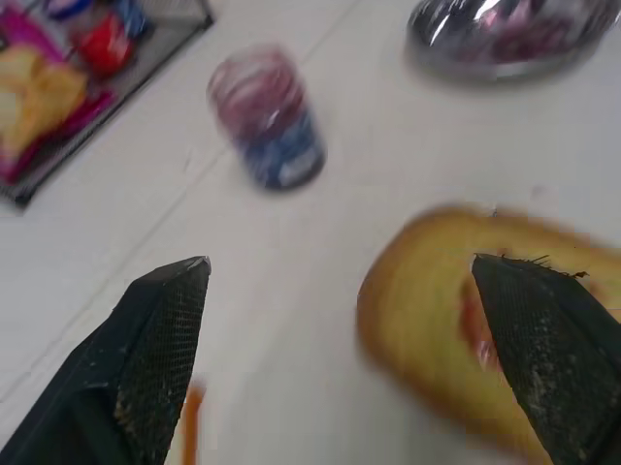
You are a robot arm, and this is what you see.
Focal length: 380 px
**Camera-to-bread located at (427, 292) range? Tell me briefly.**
The bread located at (427, 292) sits about 0.188 m away.

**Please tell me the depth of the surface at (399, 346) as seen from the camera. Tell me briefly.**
Depth: 0.177 m.

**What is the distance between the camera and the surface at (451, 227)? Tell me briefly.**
Close to 0.206 m.

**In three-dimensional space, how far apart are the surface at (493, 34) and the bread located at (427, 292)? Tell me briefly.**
Roughly 0.247 m.

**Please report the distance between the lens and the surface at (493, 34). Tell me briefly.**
The camera is 0.312 m from the surface at (493, 34).

